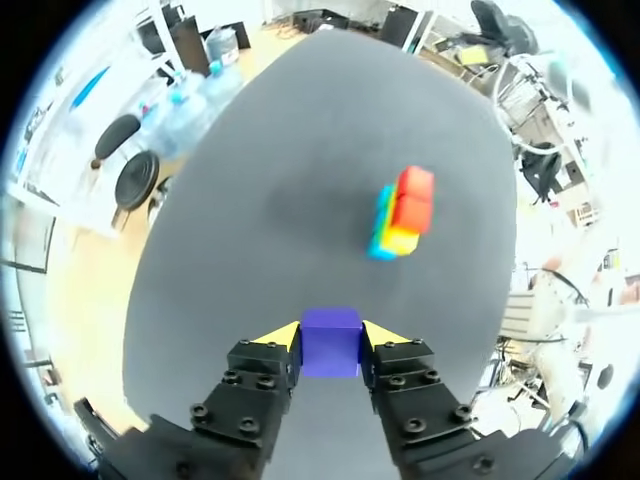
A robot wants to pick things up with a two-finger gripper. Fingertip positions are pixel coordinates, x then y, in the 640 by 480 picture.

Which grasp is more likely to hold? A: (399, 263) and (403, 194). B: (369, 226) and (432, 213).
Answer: B

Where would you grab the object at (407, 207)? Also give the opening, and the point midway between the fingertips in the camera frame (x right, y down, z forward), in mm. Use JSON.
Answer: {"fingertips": [[366, 204], [435, 209]], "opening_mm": 86, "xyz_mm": [80, -41, 218]}

